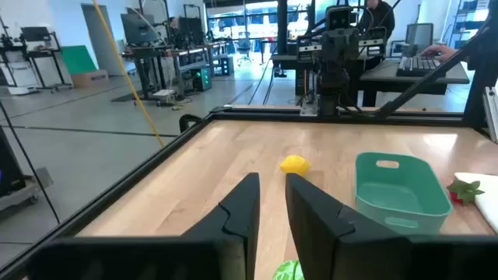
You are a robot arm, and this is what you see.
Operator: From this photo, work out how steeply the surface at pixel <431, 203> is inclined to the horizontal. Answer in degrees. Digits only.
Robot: 78
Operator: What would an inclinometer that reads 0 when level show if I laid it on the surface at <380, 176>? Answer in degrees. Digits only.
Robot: 88
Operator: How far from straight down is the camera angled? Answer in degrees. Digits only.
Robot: 65
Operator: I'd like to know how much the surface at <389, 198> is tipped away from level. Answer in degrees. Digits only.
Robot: 2
